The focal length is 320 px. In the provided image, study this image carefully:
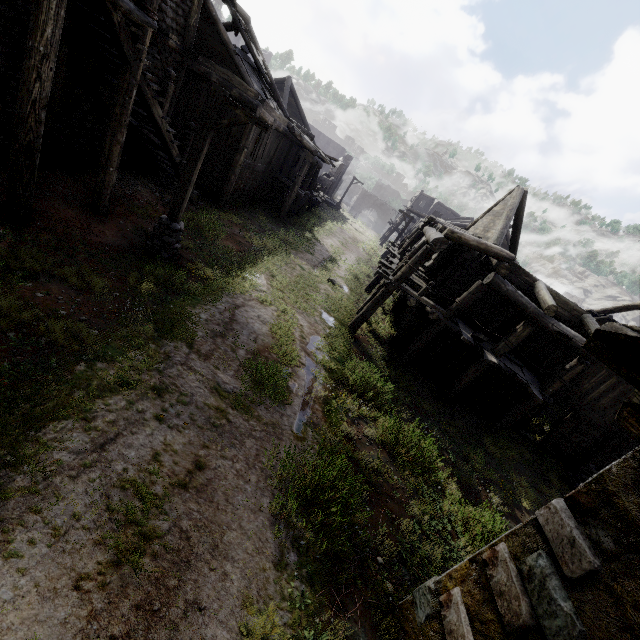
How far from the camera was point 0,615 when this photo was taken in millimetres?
2695

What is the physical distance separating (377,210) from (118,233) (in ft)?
185

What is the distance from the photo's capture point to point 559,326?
11297 millimetres

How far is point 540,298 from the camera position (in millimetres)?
11906

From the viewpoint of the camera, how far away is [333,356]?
33.9 feet

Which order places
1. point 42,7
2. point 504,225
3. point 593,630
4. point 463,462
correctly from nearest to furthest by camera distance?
1. point 593,630
2. point 42,7
3. point 463,462
4. point 504,225

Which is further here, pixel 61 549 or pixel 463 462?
pixel 463 462

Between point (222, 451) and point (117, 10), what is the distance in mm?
9315

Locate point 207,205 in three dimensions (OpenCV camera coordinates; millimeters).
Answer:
(-5449, -5546, 15500)

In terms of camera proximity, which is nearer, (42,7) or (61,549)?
(61,549)

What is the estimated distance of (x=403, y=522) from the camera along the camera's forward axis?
6160 mm

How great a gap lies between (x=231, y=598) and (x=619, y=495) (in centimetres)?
425

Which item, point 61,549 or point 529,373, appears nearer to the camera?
point 61,549

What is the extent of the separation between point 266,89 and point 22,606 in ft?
70.3

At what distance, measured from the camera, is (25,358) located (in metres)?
4.82

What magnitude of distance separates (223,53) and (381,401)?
1672 cm

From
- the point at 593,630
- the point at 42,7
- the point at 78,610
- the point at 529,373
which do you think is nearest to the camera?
the point at 593,630

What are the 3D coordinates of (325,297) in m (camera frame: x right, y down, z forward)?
(0.25, -1.01, 14.32)

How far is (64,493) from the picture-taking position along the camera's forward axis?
11.9ft

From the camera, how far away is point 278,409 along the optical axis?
678 centimetres

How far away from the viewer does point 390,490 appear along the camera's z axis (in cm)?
691

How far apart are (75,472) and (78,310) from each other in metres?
3.41

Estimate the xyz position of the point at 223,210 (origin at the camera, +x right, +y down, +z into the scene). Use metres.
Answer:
(-4.97, -5.64, 16.48)
